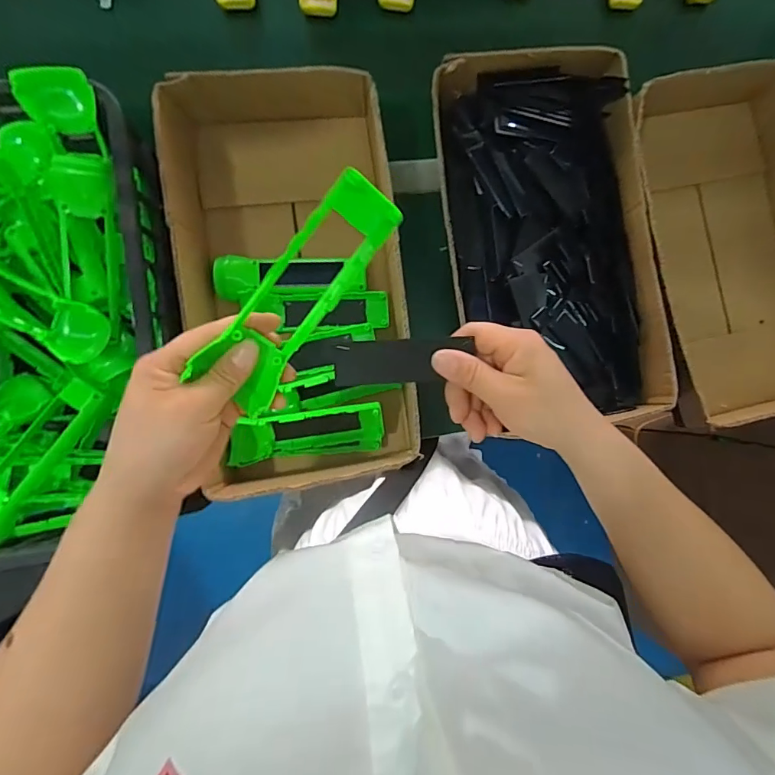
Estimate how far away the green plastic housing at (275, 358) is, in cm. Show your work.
Opposite edges: (358, 171), (186, 383)
Physical size: about 17.2 cm
Size in pixels = sqrt((358 - 186)^2 + (383 - 171)^2) = 273 px
Focal length: about 470 px
Depth = focal length * physical size / size in pixels = 470 * 17.2 / 273 = 29.6 cm
